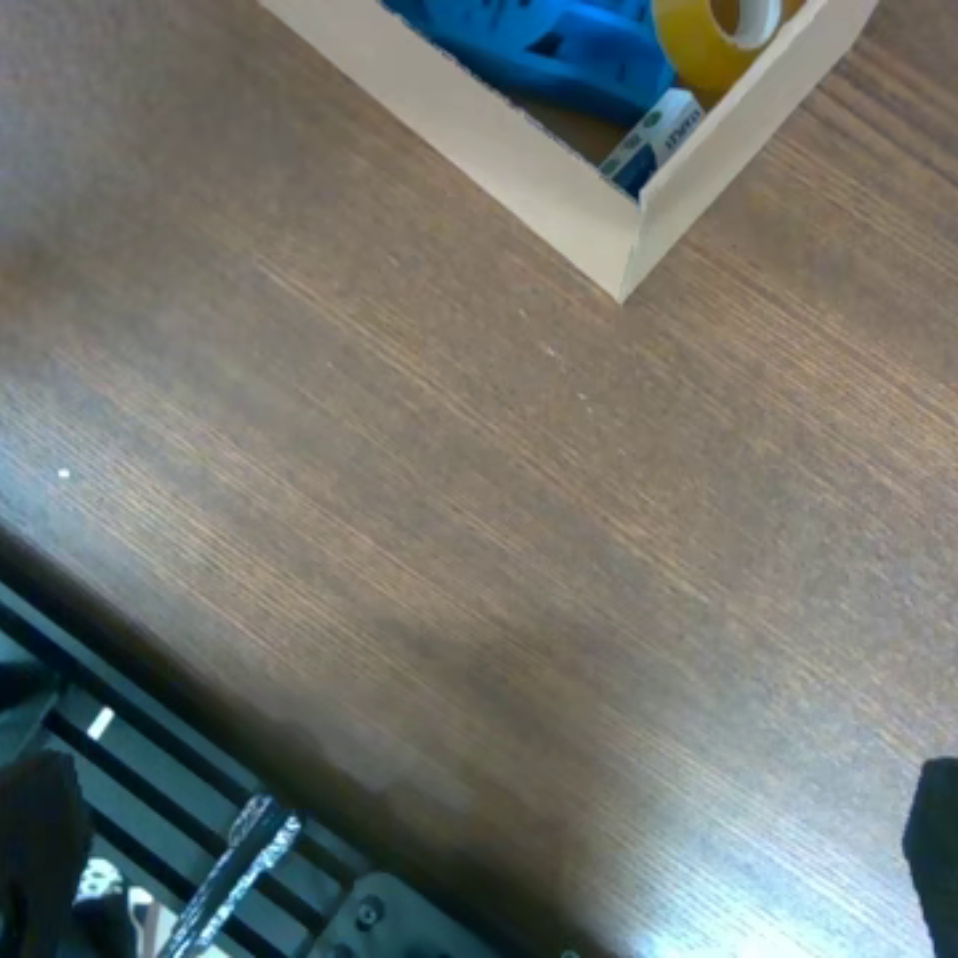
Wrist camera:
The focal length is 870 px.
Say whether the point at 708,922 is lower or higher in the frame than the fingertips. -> lower
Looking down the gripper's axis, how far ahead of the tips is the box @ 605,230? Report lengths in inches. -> 8.0 in
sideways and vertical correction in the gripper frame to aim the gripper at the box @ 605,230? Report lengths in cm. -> right 3.1 cm, up 2.9 cm
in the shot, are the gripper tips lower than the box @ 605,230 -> yes
